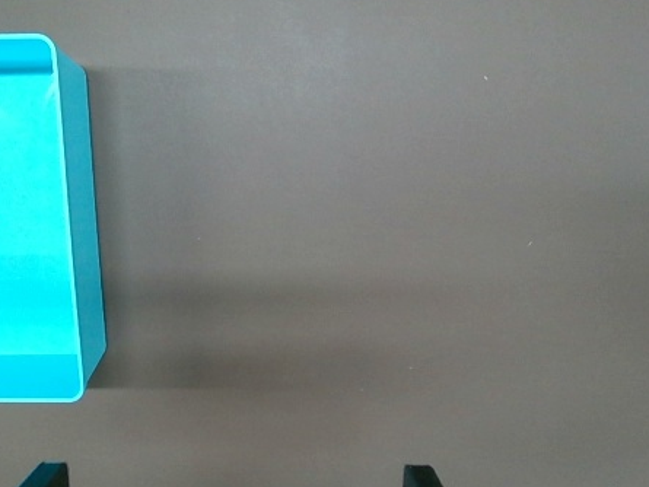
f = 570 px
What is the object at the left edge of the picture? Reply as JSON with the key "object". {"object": "turquoise plastic bin"}
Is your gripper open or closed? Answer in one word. Open
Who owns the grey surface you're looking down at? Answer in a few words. Can't tell from the photo.
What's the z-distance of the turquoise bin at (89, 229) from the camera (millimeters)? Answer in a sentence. That's 542mm.
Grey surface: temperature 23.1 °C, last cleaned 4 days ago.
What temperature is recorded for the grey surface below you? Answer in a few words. 23.1 °C
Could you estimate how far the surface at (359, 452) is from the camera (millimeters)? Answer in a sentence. It's about 636mm away.
